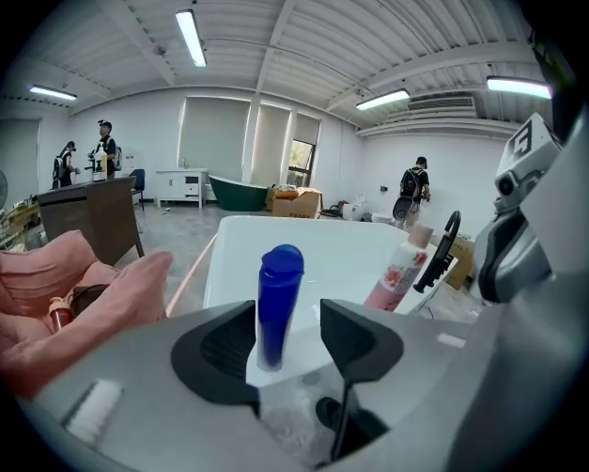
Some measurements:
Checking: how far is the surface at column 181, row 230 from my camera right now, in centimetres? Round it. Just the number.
170
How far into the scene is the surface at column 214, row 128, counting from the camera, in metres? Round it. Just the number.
2.64
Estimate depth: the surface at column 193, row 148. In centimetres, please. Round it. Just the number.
265
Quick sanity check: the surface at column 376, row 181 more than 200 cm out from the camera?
yep
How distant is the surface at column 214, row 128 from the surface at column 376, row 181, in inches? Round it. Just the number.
184
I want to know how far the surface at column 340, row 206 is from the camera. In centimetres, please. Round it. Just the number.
443
